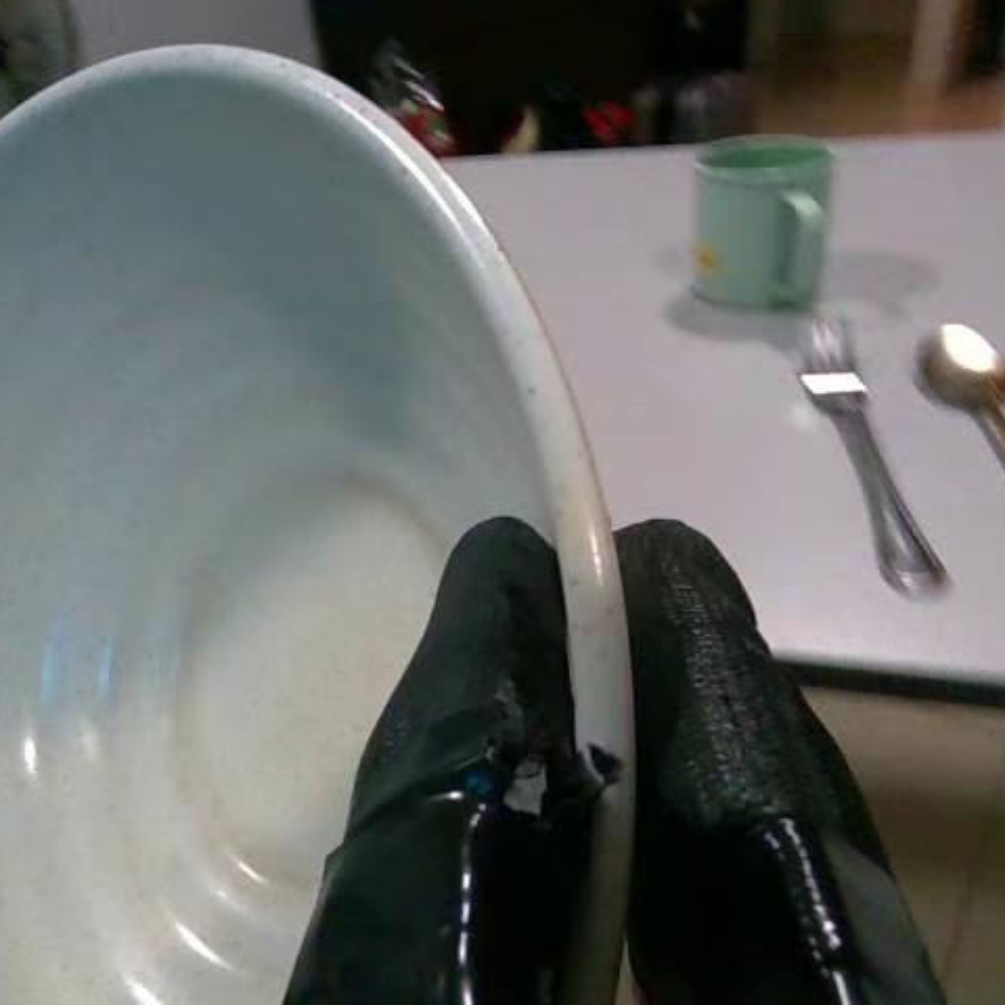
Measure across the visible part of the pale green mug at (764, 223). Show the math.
True size ≈ 7.7 cm
Endpoints: (695, 220), (829, 226)
Size in pixels = √((829 - 695)² + (226 - 220)²) = 134 px
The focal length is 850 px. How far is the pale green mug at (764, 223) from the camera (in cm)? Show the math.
Distance from the camera = focal length · true size / size in pixels = 850 · 7.7 / 134 = 48.8 cm
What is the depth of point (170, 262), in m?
0.13
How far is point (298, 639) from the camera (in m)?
0.14
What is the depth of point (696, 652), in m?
0.06
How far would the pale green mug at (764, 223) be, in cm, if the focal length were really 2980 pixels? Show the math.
Distance from the camera = focal length · true size / size in pixels = 2980 · 7.7 / 134 = 171.2 cm
